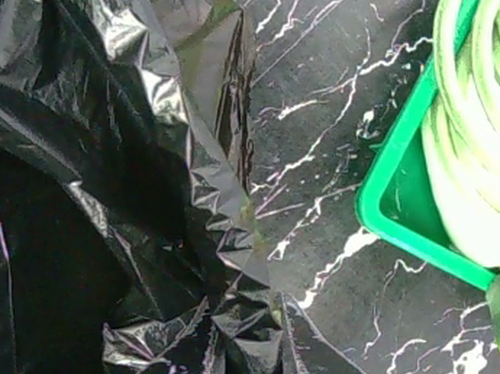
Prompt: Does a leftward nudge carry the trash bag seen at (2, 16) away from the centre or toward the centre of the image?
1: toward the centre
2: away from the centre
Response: 2: away from the centre

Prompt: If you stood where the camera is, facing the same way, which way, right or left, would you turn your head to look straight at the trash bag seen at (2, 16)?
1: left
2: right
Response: 1: left

